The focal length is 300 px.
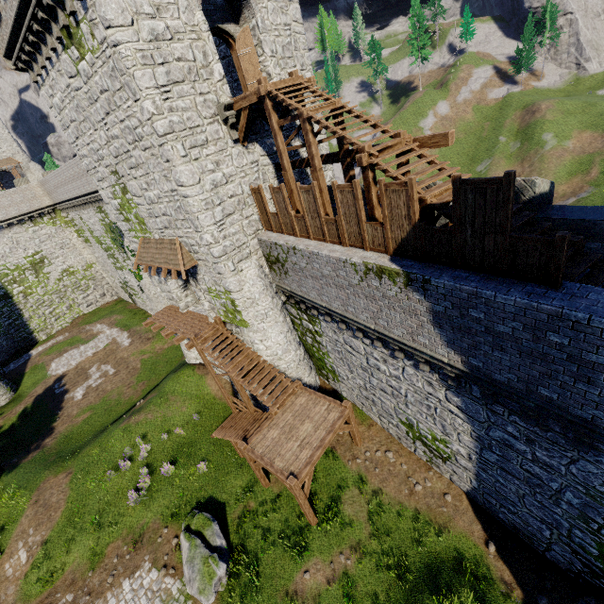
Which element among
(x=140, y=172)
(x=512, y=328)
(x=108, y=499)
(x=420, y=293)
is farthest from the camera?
(x=108, y=499)

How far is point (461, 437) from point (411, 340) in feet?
14.2

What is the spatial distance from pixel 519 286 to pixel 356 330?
6637 millimetres

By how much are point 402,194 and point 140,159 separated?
11271 mm

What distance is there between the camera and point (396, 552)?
11.5m

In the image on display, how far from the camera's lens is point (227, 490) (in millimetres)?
15266

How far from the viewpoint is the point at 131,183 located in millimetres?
14539

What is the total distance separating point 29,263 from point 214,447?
33954 mm

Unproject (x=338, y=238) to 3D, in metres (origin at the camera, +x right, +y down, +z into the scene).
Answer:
(1.28, -2.24, 10.64)

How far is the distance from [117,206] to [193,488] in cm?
1602

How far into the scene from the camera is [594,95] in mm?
51375

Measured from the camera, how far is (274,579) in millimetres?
11727

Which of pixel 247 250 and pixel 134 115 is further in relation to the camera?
pixel 247 250

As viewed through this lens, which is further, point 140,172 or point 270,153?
point 270,153

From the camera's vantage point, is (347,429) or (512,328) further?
(347,429)

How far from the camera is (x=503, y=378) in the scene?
713cm

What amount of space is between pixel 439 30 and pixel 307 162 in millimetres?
85340

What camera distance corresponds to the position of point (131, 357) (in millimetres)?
28312

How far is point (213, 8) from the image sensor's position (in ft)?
41.7

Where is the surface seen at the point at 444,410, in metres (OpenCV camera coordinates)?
(4.91, 3.73, 10.44)

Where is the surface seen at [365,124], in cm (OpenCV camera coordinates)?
(202, -563, 955)

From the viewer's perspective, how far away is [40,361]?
31188mm

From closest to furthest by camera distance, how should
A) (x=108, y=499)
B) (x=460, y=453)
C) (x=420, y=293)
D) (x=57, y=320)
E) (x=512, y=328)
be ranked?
(x=512, y=328) < (x=420, y=293) < (x=460, y=453) < (x=108, y=499) < (x=57, y=320)
